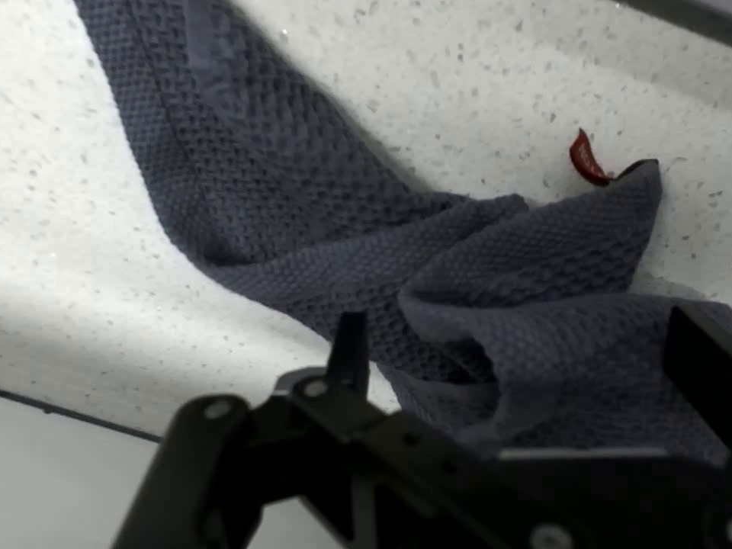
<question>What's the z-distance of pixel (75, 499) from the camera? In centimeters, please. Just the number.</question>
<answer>29</answer>
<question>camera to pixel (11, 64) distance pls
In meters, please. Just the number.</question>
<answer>0.20</answer>
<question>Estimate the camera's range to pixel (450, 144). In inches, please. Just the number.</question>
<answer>8</answer>
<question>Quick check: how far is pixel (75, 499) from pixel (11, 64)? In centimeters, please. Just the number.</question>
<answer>20</answer>
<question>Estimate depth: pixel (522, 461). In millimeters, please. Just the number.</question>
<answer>88</answer>
